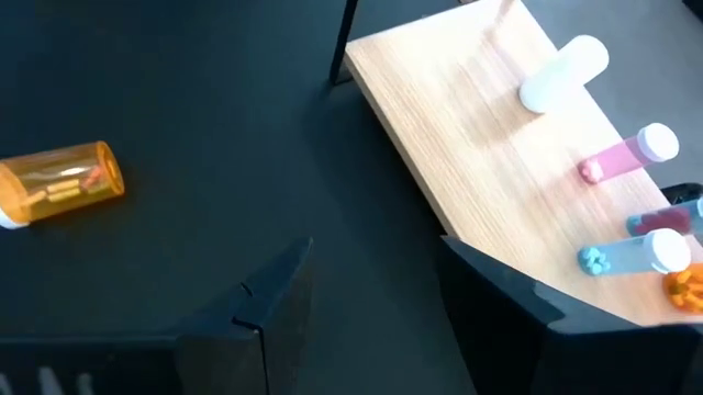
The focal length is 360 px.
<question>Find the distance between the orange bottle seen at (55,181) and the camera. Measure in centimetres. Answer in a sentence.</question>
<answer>The estimated depth of the orange bottle seen at (55,181) from the camera is 23.1 centimetres.</answer>
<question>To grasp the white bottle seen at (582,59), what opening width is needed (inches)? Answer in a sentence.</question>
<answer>To grasp the white bottle seen at (582,59), the gripper must open about 1.1 inches.</answer>
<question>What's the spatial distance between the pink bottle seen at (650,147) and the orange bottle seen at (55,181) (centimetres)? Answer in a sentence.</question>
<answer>The estimated distance from the orange bottle seen at (55,181) to the pink bottle seen at (650,147) is 39.9 centimetres.</answer>
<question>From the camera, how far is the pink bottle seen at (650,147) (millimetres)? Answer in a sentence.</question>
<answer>In this image, the depth of the pink bottle seen at (650,147) is roughly 243 millimetres.</answer>
